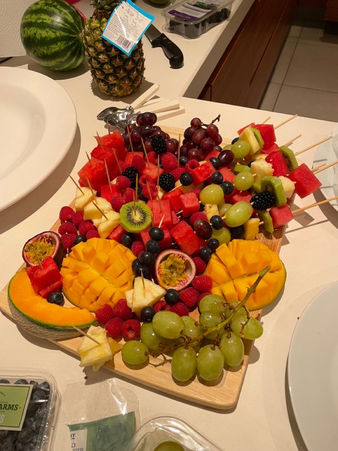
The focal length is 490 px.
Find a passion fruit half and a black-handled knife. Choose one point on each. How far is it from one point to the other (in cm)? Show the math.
Passion fruit half: at (174, 269), depth ≈ 72.6 cm
Black-handled knife: at (166, 47), depth ≈ 110.9 cm
Difference across the image ≈ 47.4 cm
Depth difference = 110.9 - 72.6 = 38.3 cm
Straight-line distance = sqrt(difference across the image^2 + depth difference^2) = sqrt(47.4^2 + 38.3^2) = 60.9 cm
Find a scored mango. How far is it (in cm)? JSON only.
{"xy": [245, 272], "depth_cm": 68.3}
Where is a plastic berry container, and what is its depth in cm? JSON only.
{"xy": [168, 434], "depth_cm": 59.4}
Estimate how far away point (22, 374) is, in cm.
66.4
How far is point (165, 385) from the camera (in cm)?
63.8
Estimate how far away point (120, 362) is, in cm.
66.1
